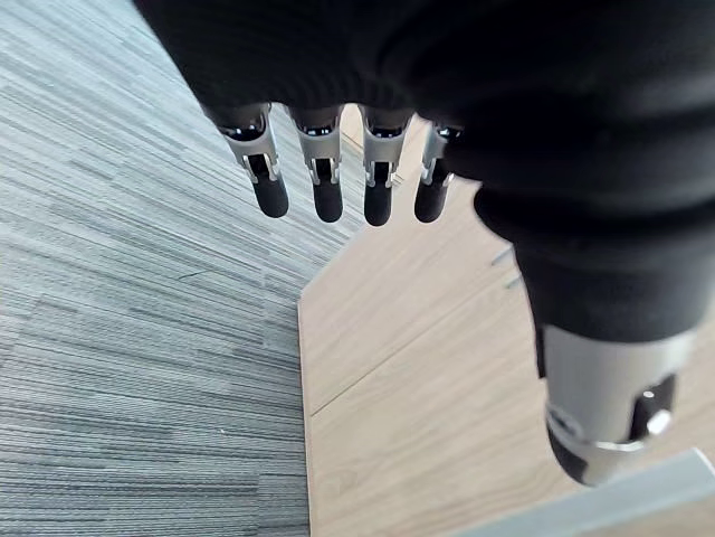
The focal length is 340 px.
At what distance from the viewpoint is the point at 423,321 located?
665 mm

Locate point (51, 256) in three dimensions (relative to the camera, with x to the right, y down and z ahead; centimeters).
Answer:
(-65.1, -4.4, 69.5)

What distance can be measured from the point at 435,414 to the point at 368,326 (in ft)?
0.874

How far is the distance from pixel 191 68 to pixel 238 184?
1405 millimetres

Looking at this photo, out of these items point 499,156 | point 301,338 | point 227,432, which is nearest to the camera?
point 499,156

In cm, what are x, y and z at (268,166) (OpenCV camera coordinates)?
(-4.2, -4.8, 14.4)

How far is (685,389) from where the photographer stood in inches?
14.19

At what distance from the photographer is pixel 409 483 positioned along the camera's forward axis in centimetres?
56.9

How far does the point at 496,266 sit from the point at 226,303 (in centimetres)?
70.2

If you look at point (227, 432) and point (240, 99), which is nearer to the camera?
point (240, 99)

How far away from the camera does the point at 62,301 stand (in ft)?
2.156

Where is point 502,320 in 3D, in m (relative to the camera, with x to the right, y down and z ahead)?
(0.217, 0.068, 0.545)

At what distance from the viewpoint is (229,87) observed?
69 mm

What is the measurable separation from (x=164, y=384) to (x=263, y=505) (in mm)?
312

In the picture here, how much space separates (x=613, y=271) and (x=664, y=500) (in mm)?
460

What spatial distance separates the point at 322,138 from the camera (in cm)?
13.0

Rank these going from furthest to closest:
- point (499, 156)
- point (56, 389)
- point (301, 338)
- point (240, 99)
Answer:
point (301, 338), point (56, 389), point (240, 99), point (499, 156)

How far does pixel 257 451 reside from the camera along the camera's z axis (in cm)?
73.0

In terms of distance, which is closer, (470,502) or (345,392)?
(470,502)

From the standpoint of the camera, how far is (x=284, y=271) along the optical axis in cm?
119.0

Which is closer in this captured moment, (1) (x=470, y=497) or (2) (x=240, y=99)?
(2) (x=240, y=99)

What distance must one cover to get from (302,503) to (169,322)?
1.630 feet

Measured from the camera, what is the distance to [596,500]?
0.382m
